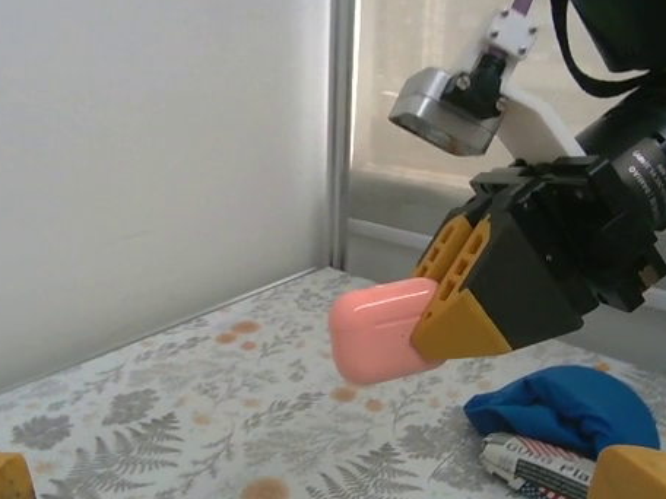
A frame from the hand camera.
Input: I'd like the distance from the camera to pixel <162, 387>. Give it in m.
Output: around 0.652m
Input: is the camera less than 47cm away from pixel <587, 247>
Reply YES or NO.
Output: YES
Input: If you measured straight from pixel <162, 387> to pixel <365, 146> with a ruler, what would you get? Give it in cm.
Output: around 59.0cm
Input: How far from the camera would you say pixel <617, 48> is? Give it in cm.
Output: around 26.8cm
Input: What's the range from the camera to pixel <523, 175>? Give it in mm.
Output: around 270mm
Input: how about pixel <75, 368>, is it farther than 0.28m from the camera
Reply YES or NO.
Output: YES
